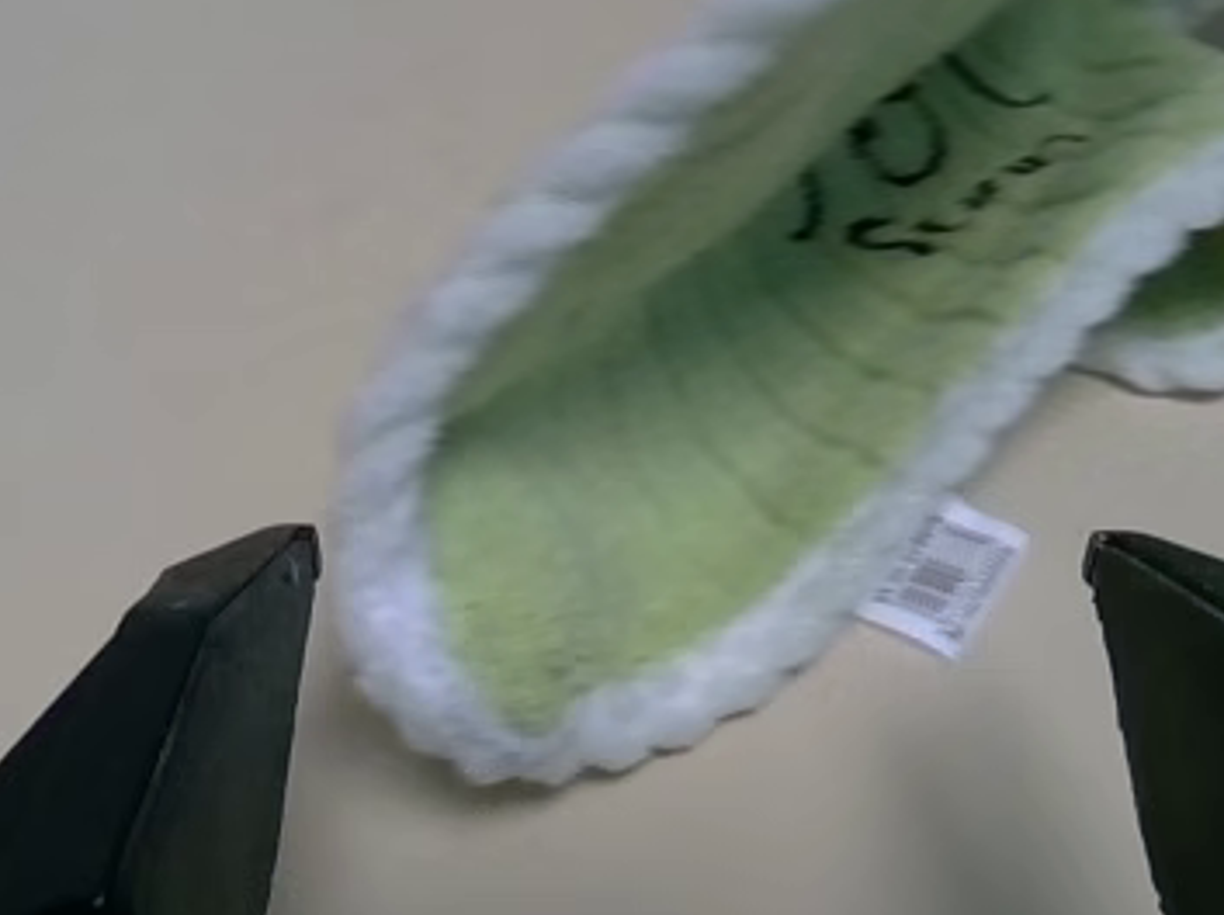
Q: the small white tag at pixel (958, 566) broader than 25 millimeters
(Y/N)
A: N.
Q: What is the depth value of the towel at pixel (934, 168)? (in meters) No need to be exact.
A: 0.25 meters.
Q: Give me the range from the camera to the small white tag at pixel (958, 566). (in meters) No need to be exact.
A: 0.19 meters.
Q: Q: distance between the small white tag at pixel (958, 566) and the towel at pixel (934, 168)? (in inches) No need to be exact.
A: 3 inches.
